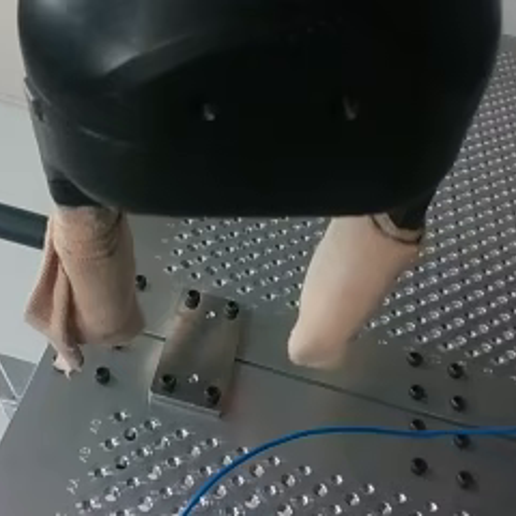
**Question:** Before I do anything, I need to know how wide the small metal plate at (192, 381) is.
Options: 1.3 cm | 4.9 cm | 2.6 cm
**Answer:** 4.9 cm

